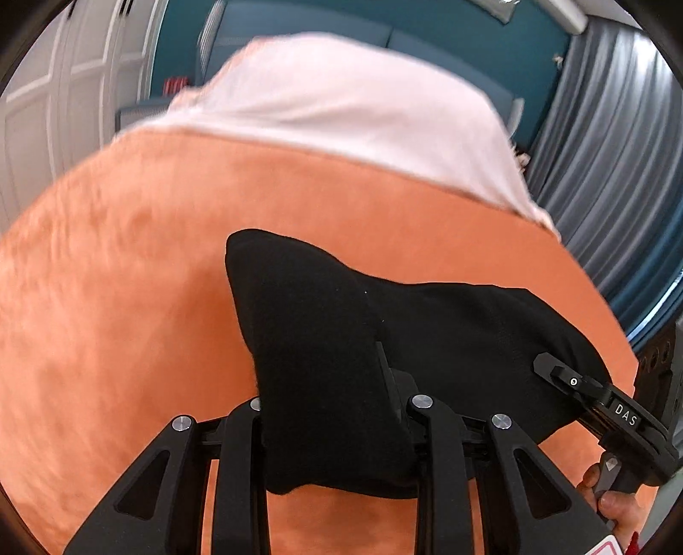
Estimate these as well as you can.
<question>the spot at pixel <330, 398> vs the spot at pixel <305, 91>, which is further away
Tell me briefly.</question>
<answer>The spot at pixel <305, 91> is further away.</answer>
<question>the spot at pixel <399, 107> vs the spot at pixel <191, 103>, which is further away
Tell me briefly.</question>
<answer>The spot at pixel <191, 103> is further away.</answer>
<question>the spot at pixel <310, 161> vs the spot at pixel <379, 170>, which is further away
Tell me briefly.</question>
<answer>The spot at pixel <379, 170> is further away.</answer>
